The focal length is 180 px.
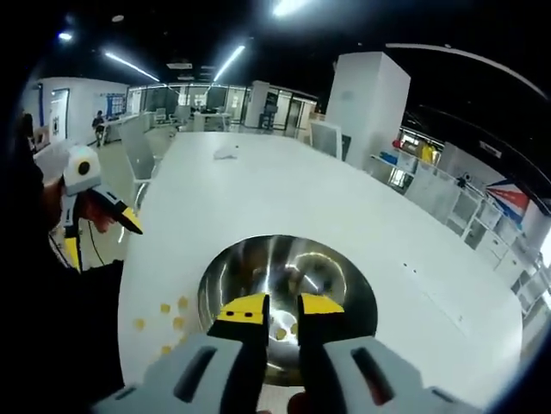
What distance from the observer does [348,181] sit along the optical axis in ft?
2.800

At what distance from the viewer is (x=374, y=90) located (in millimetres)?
2122

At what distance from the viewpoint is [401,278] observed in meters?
0.327

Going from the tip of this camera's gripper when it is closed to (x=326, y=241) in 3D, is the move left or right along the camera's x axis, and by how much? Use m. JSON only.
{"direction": "right", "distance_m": 0.086}

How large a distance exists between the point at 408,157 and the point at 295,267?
8.114 feet

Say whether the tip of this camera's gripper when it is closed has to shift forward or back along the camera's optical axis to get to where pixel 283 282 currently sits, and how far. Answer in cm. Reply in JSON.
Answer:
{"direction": "forward", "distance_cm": 9.7}

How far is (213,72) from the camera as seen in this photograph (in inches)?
180.50

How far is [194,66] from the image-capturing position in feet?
13.645

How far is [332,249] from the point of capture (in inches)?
9.57

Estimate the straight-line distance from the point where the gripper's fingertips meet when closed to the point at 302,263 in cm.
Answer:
10.7

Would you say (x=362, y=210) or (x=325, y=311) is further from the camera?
(x=362, y=210)

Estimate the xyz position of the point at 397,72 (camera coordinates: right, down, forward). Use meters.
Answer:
(1.998, -2.399, 2.050)

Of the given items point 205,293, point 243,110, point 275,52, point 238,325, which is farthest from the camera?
point 243,110

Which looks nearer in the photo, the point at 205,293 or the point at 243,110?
the point at 205,293

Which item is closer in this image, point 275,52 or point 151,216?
point 151,216

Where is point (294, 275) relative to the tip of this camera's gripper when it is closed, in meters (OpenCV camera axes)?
(0.003, 0.033, 0.099)

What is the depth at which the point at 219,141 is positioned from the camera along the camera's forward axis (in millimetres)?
1129

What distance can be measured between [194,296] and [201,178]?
0.442 m

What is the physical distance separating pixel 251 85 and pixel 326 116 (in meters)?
4.119

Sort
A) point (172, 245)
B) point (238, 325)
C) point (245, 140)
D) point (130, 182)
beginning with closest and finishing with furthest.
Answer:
point (238, 325), point (172, 245), point (130, 182), point (245, 140)

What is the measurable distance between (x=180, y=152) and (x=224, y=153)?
9.68 inches

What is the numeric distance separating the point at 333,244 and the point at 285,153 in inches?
32.17

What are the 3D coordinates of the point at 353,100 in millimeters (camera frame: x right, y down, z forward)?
(1172, -1818, 2529)

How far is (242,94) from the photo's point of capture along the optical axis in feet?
18.681

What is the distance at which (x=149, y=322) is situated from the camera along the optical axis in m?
0.159

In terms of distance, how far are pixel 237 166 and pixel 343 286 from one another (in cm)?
66.7

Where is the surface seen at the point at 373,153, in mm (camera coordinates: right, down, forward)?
(1504, -927, 2713)
